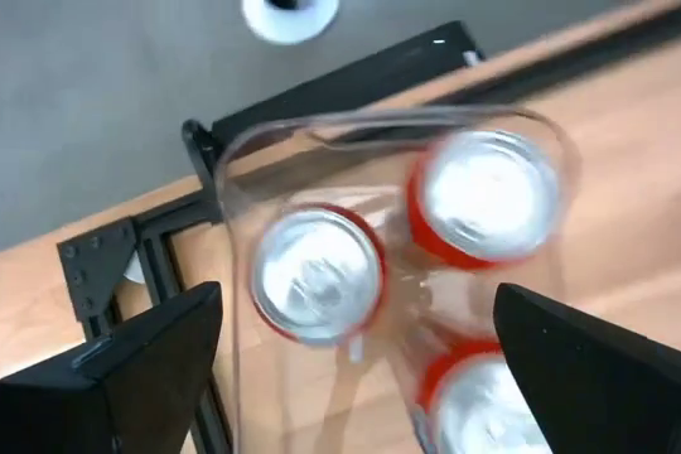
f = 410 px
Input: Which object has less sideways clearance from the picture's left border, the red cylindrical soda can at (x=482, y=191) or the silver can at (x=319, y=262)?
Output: The silver can
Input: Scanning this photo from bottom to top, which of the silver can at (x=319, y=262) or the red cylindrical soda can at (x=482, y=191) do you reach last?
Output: The red cylindrical soda can
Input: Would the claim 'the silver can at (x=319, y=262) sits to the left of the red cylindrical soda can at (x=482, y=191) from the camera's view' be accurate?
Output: Yes
